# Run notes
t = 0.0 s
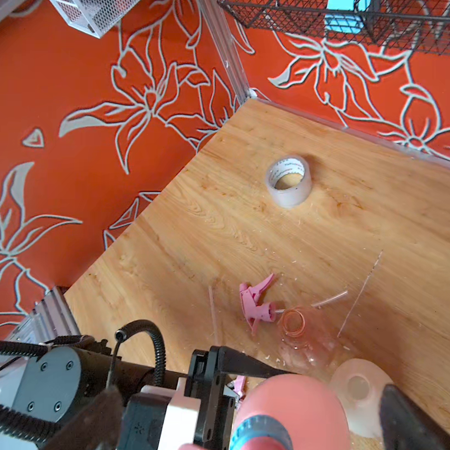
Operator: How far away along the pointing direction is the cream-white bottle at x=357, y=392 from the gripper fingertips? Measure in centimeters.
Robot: The cream-white bottle at x=357, y=392 is 12.6 cm ahead.
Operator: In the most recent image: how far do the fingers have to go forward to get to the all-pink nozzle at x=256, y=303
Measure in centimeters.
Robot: Close to 34.1 cm.
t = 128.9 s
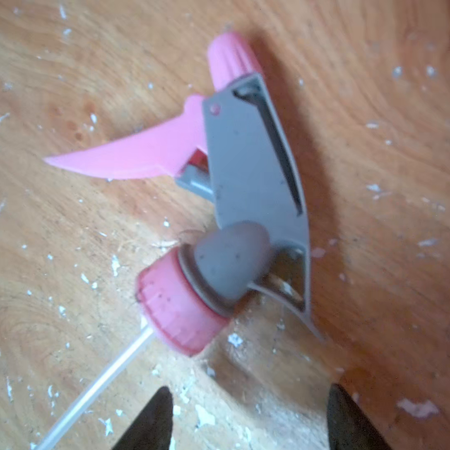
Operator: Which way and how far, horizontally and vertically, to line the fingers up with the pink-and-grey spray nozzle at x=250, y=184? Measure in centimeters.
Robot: 0.1 cm to the left and 6.4 cm up to line up with the pink-and-grey spray nozzle at x=250, y=184.
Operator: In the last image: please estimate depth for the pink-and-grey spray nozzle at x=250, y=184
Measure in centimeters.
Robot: Close to 8.6 cm.
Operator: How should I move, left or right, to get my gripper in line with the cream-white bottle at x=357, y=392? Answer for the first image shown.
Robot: Easy: right.
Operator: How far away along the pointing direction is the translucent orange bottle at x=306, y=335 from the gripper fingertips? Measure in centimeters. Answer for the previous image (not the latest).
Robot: Around 20.3 cm to go.
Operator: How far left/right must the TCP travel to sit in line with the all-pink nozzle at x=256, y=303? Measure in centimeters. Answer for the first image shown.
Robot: Probably 0.5 cm to the right.
